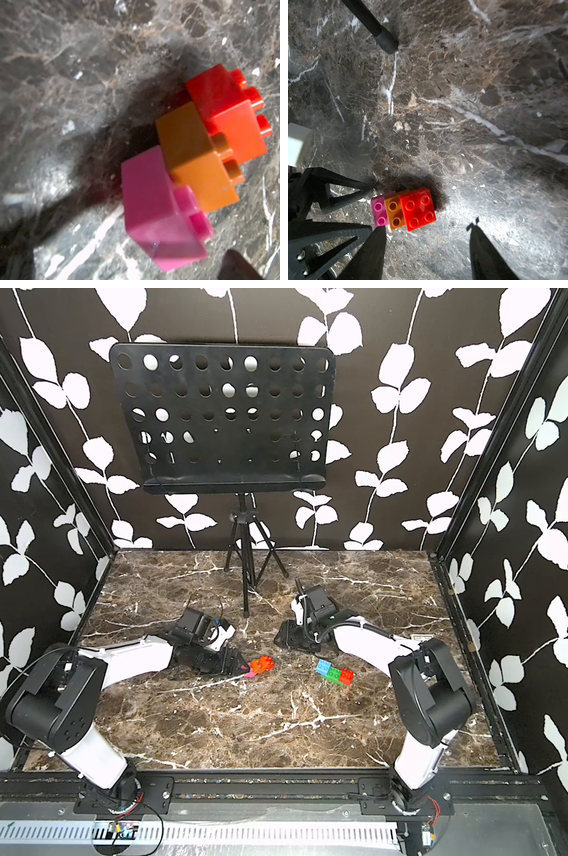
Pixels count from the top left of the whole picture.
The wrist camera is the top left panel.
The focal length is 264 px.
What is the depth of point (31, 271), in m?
0.094
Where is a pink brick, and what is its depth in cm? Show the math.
Location: (158, 223)
Edge pixels: (126, 232), (193, 193)
Size in pixels = √((193 - 126)² + (232 - 193)²) = 78 px
Physical size ≈ 2.7 cm
Depth = focal length · physical size / size in pixels = 264 · 2.7 / 78 = 9.1 cm
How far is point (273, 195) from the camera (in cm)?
21.4
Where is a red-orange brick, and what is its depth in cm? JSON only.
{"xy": [228, 112], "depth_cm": 10.4}
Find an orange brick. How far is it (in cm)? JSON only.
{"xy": [195, 165], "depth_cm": 9.6}
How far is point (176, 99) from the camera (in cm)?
13.1
